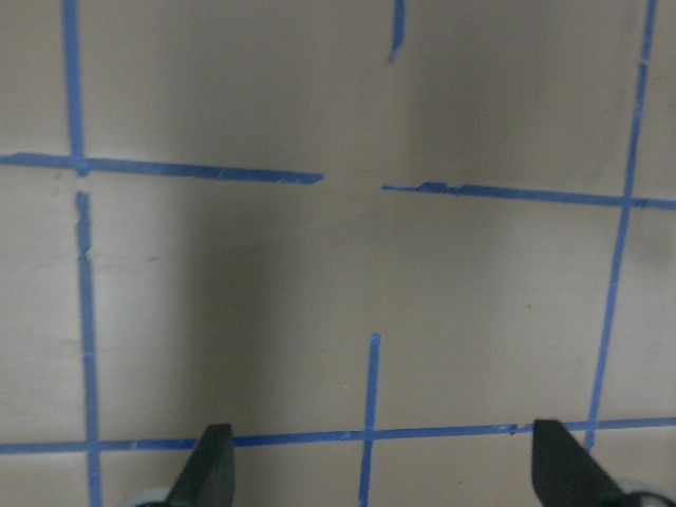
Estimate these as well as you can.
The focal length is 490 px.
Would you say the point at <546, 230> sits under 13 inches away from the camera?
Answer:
No
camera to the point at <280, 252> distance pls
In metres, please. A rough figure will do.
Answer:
The range from the camera to the point at <280, 252> is 0.42 metres.
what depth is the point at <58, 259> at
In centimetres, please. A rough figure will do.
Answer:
The estimated depth of the point at <58, 259> from the camera is 38 centimetres.
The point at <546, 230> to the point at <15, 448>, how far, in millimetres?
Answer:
The straight-line distance between the point at <546, 230> and the point at <15, 448> is 500 millimetres.
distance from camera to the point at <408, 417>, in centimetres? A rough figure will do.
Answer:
The camera sees the point at <408, 417> at a depth of 48 centimetres.
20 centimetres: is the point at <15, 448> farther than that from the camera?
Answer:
Yes
